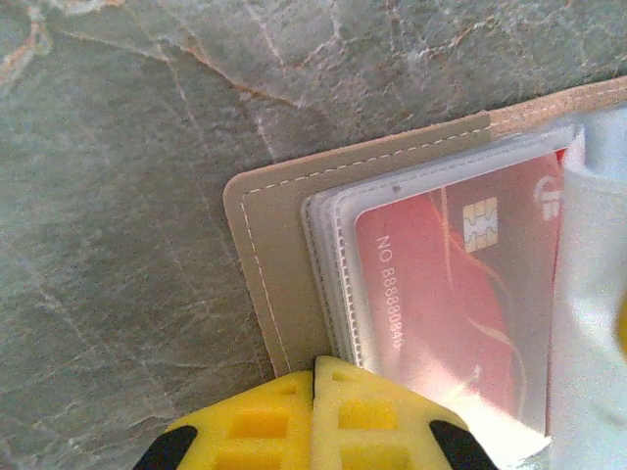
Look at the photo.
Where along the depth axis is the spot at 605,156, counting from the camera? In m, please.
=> 0.088 metres.
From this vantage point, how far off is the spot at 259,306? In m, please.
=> It's about 0.086 metres away.
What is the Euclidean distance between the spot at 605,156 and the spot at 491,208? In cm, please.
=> That's roughly 3.4 centimetres.
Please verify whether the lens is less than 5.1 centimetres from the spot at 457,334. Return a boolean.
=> false
